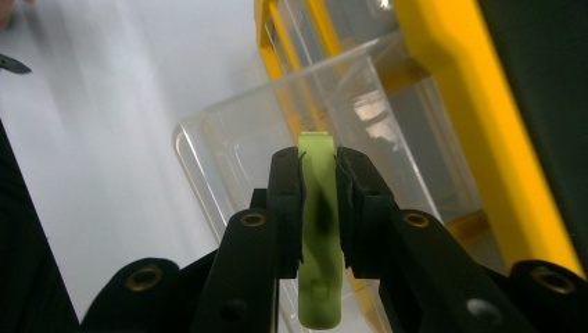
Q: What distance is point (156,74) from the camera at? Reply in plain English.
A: The distance from the camera to point (156,74) is 15.3 inches.
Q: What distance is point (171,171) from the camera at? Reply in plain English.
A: The distance from the camera to point (171,171) is 15.2 inches.
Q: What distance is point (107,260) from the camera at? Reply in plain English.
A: The distance from the camera to point (107,260) is 14.6 inches.
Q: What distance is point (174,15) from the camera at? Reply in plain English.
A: The distance from the camera to point (174,15) is 15.5 inches.
